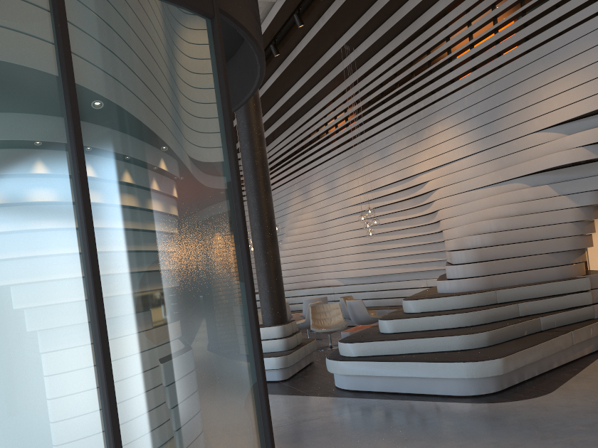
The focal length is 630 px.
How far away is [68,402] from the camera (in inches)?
62.6

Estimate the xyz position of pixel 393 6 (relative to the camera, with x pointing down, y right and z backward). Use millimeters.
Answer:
(-3600, 1556, -10786)

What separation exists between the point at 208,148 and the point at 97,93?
429 mm

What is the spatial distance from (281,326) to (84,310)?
7.15 metres

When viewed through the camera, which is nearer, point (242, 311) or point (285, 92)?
point (242, 311)

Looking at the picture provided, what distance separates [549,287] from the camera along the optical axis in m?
7.84

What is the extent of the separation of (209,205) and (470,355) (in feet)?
16.5

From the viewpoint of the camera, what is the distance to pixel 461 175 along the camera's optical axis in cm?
1024

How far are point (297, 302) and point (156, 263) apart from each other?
1428 cm

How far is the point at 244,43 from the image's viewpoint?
3.39 meters

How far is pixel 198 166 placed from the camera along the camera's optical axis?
203 cm

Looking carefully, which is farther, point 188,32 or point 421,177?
point 421,177

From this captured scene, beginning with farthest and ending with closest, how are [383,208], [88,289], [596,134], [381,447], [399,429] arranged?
[383,208]
[596,134]
[399,429]
[381,447]
[88,289]

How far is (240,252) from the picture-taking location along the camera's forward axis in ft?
7.09

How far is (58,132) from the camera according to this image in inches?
66.1

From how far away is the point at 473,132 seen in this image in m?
9.87

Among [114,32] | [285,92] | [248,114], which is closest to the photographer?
[114,32]

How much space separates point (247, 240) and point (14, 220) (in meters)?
0.81

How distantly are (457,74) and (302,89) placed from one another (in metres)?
5.48

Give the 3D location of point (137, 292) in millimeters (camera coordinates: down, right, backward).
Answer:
(196, -461, -1768)

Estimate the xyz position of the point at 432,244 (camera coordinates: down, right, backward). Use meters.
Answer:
(0.42, 2.62, -12.45)

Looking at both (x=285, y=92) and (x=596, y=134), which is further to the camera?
(x=285, y=92)

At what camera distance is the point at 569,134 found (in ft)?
26.9
